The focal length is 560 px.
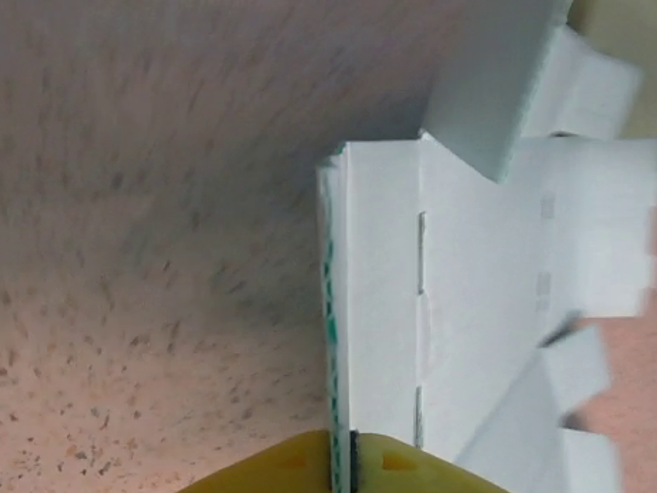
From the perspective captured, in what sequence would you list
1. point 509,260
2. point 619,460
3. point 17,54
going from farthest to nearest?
point 619,460 > point 509,260 > point 17,54

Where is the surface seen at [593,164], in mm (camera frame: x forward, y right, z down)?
(283, 137, -42)

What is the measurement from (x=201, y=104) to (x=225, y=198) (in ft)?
0.114

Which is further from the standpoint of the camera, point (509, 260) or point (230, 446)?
point (509, 260)

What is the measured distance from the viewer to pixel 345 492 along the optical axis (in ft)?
0.219

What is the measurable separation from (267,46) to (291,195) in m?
0.060

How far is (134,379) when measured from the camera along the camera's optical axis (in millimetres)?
174

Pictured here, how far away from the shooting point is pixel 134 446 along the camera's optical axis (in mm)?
171

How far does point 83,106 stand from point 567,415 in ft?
0.880

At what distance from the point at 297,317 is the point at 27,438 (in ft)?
0.312

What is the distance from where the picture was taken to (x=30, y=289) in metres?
0.162

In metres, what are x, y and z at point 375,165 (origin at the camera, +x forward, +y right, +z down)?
(0.125, 0.011, -0.018)

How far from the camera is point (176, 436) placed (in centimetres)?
17.9

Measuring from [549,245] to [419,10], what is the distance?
0.133 m

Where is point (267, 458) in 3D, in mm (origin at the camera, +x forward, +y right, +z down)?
(79, -9, 30)

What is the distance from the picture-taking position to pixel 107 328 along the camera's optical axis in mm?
172

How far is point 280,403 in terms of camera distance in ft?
0.657

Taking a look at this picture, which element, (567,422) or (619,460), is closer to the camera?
(567,422)

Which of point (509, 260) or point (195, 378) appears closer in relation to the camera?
point (195, 378)

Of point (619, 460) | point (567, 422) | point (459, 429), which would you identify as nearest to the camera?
point (459, 429)

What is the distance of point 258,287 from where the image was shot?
20.3cm

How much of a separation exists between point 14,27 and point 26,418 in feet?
0.383

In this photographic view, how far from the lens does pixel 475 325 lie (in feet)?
0.791
